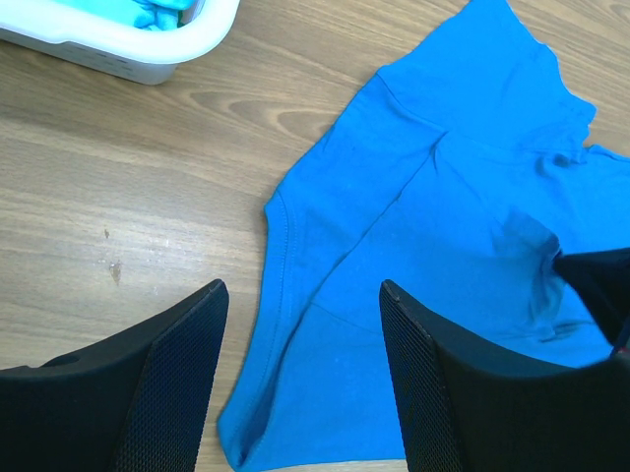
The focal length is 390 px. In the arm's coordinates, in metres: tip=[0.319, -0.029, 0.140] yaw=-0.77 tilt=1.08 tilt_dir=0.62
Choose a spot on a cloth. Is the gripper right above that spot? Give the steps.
Cloth: pixel (454, 177)
Going straight down, the gripper lands at: (251, 297)
Error right in the picture ≈ 0.168 m
Error up in the picture ≈ 0.102 m
Picture right, in the arm's axes = (cos(yaw), sin(yaw)) = (cos(-0.77), sin(-0.77)) = (0.718, -0.696)
Picture up, in the arm's axes = (-sin(yaw), cos(yaw)) = (0.696, 0.718)
Move = error right * picture right + error up * picture up = 0.168 * (0.718, -0.696) + 0.102 * (0.696, 0.718) = (0.192, -0.044) m
Target = tip + move = (0.319, -0.029) + (0.192, -0.044) = (0.511, -0.073) m
Distance to move = sqrt(0.192^2 + (-0.044)^2) = 0.197 m
Lined up (within 0.02 m)? 0.197 >= 0.02, so no
